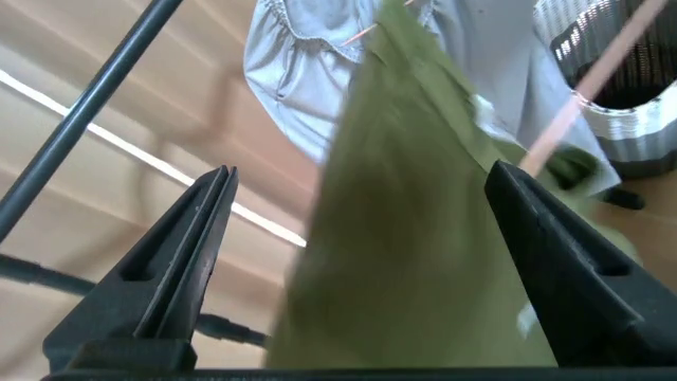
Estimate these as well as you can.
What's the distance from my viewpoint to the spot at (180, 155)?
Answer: about 0.649 m
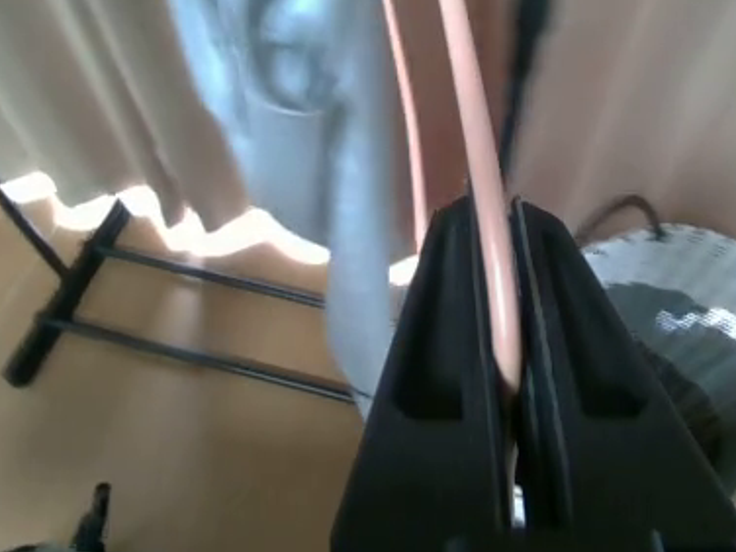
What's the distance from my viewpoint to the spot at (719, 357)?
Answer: about 0.888 m
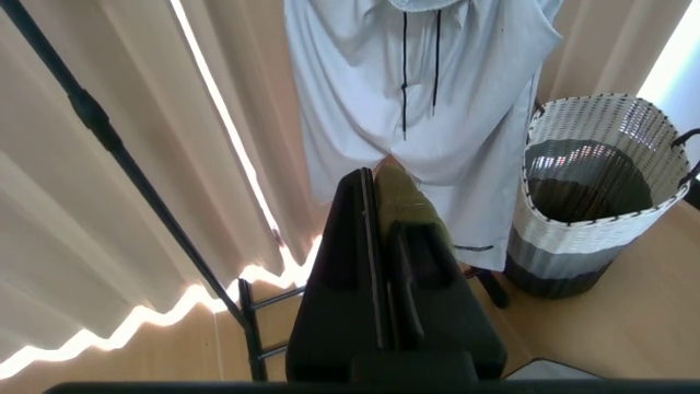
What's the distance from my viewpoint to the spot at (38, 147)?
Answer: about 0.719 m
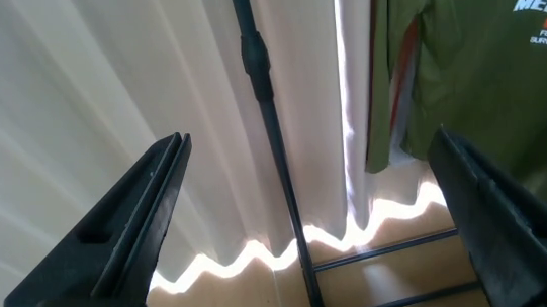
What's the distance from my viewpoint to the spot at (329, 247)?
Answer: about 1.096 m
